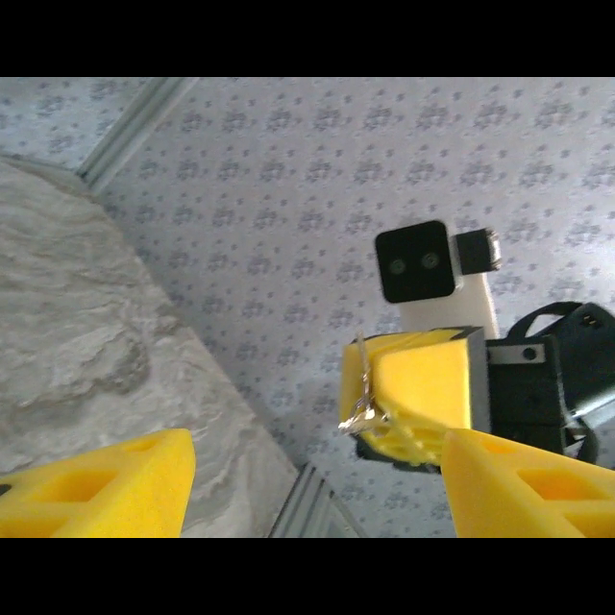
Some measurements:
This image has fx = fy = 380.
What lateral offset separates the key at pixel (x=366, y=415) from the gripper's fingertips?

Right 0.016 m

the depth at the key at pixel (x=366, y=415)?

Approximately 0.125 m

